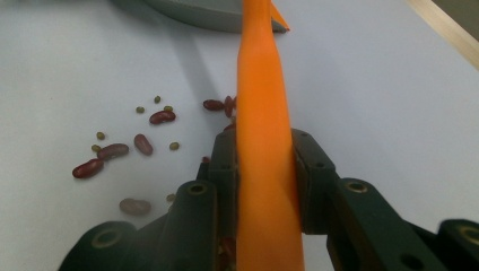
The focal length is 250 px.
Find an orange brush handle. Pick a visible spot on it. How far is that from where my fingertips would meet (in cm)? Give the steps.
Where the fingertips would meet: pixel (258, 149), depth: about 11.2 cm
Orange brush handle: pixel (270, 245), depth: about 7.3 cm
Ahead = object depth - fingertip depth = 7.3 - 11.2 = -3.9 cm
Right of the fingertips: about 0.1 cm
Down from the fingertips: about 2.6 cm
Distance = sqrt(ahead^2 + right^2 + down^2) = sqrt((-3.9)^2 + 0.1^2 + 2.6^2) = 4.7 cm
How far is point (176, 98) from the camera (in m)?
0.181
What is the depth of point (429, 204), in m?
0.172
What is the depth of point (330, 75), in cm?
22.1
